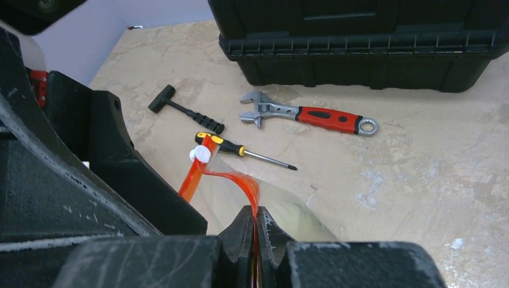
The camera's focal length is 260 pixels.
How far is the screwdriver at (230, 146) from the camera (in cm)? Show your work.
Real span ~ 19.6 cm
Edges: (195, 135), (296, 169)
Span in pixels = sqrt((296 - 195)**2 + (169 - 135)**2) = 107 px
Distance = focal length * real span / span in pixels = 260 * 19.6 / 107 = 47.6 cm
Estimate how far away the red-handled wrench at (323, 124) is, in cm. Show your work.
Real span ~ 20.6 cm
Edges: (254, 108), (368, 136)
Span in pixels = sqrt((368 - 254)**2 + (136 - 108)**2) = 117 px
Distance = focal length * real span / span in pixels = 260 * 20.6 / 117 = 45.8 cm
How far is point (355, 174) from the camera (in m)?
0.393
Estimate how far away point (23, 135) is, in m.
0.088
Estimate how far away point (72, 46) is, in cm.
71.3
